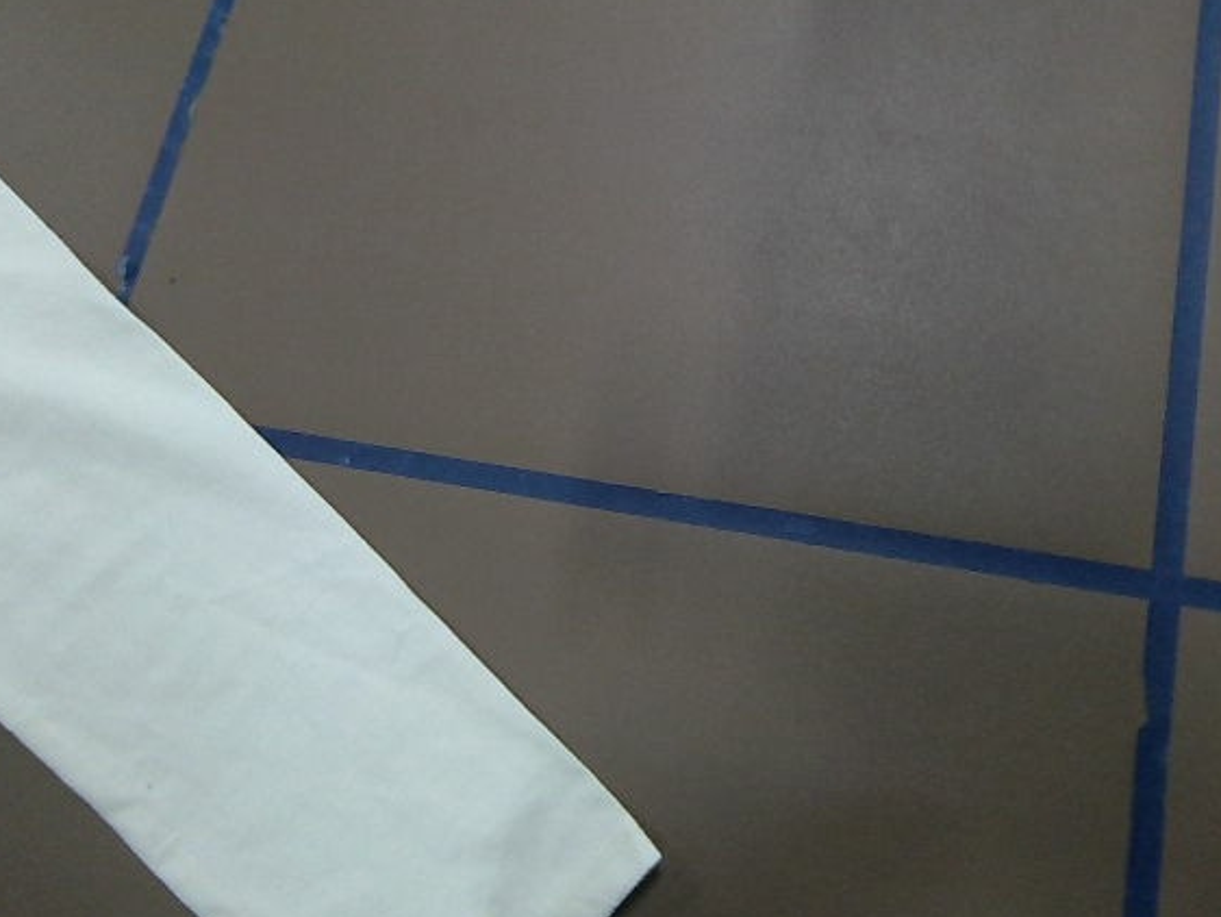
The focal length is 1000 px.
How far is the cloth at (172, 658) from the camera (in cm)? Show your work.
True span ≈ 13.1 cm
Endpoints: (60, 772), (327, 504)
Span in the image = √((327 - 60)² + (772 - 504)²) = 378 px
Depth = focal length · true span / span in the image = 1000 · 13.1 / 378 = 34.7 cm
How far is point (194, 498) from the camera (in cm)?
37.1
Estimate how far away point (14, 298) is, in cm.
40.2
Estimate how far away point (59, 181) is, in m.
0.414
